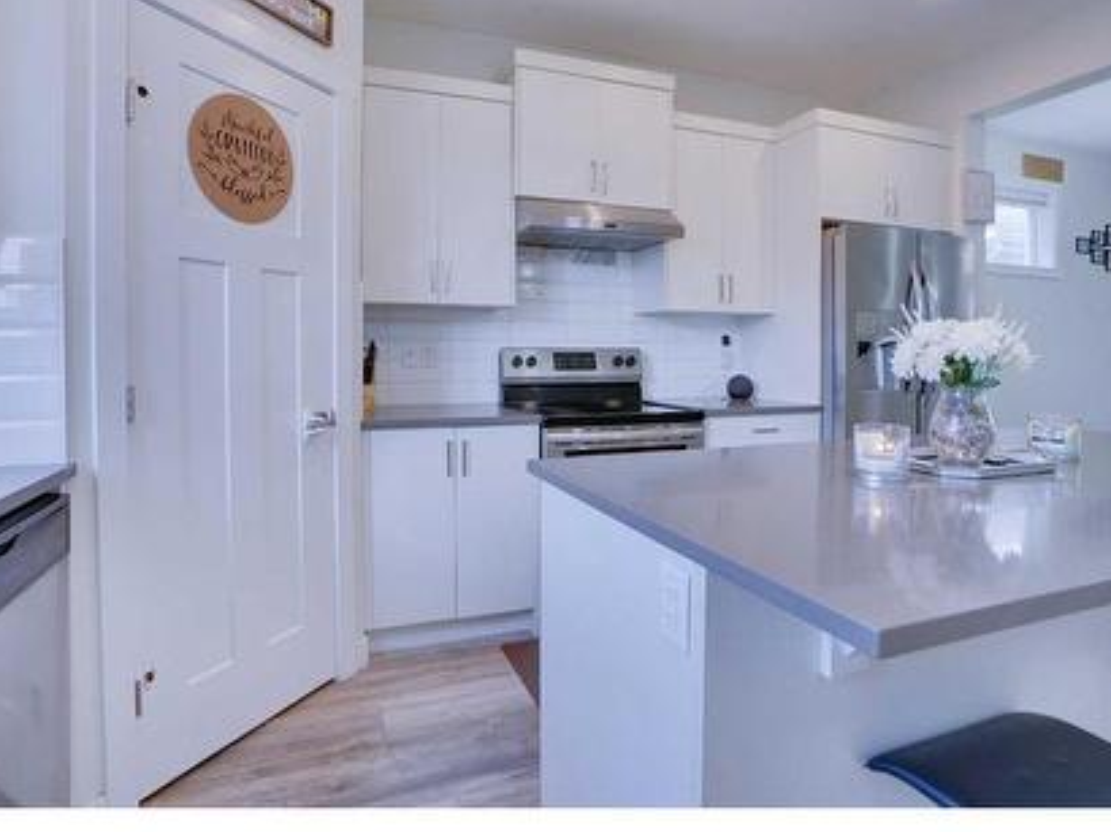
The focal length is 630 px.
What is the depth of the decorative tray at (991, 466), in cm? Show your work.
Edge pixels: (908, 465), (1057, 466)
Actual size ≈ 30.9 cm
Size in pixels = √((1057 - 908)² + (466 - 465)²) = 149 px
Depth = focal length · actual size / size in pixels = 630 · 30.9 / 149 = 130.7 cm
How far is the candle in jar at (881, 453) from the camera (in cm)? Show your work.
Edge pixels: (852, 450), (910, 450)
Actual size ≈ 11.7 cm
Size in pixels = 910 - 852 = 58 px
Depth = focal length · actual size / size in pixels = 630 · 11.7 / 58 = 127.1 cm
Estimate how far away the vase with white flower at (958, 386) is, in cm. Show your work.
Edge pixels: (961, 317), (961, 466)
Actual size ≈ 31.0 cm
Size in pixels = 466 - 317 = 149 px
Depth = focal length · actual size / size in pixels = 630 · 31.0 / 149 = 131.1 cm
